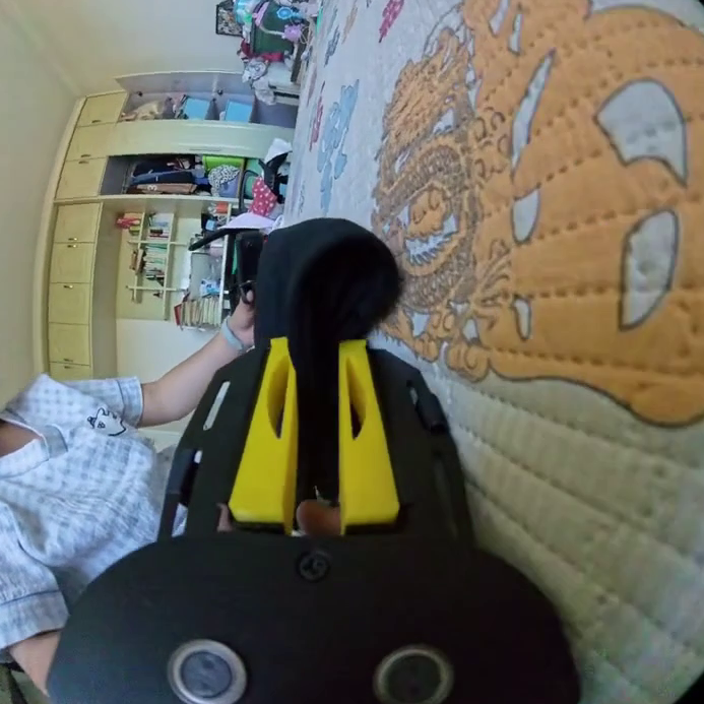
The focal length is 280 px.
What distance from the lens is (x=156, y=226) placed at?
7.769 feet

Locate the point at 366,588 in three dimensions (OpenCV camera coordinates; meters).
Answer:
(0.004, 0.044, 0.042)

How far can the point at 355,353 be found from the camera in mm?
109

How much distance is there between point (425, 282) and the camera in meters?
0.100

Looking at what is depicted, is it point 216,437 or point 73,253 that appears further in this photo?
point 73,253

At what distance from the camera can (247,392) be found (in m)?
0.085

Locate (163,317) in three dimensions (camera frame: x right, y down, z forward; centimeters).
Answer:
(-203.3, -37.7, 262.4)

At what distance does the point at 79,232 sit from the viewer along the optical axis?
176.3cm

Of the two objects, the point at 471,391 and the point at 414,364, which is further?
the point at 414,364

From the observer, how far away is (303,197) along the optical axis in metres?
0.435

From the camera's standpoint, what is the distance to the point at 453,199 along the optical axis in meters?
0.084

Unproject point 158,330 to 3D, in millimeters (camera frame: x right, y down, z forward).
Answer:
(-2095, -234, 2636)

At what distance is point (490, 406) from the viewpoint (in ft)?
0.218

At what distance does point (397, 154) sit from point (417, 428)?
0.404ft

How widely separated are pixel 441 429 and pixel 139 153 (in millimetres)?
3224

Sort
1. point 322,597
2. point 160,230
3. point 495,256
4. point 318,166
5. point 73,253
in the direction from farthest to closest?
point 160,230 → point 73,253 → point 318,166 → point 495,256 → point 322,597

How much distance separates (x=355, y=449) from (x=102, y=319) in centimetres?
333.6

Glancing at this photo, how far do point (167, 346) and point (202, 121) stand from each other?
2.378 meters

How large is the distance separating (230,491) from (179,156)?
3.257m

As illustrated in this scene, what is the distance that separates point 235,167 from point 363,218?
2791 millimetres

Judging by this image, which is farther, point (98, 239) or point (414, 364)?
point (98, 239)

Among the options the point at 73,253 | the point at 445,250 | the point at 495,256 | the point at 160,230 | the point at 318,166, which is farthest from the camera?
the point at 160,230

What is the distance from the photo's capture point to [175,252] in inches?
99.28
